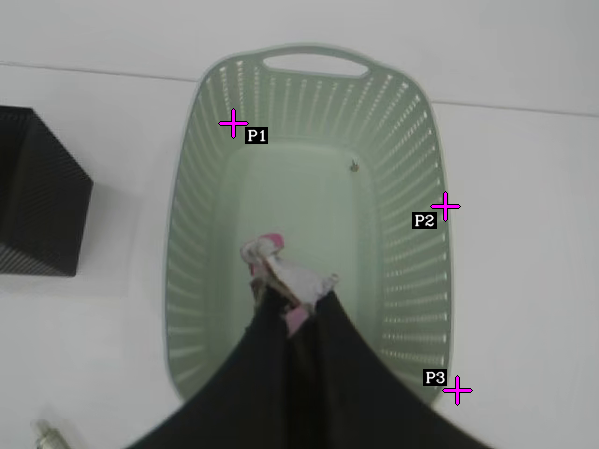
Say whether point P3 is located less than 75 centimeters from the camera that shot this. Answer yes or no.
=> Yes
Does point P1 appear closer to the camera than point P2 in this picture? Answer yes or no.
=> No
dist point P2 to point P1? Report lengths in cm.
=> 16.2 centimeters
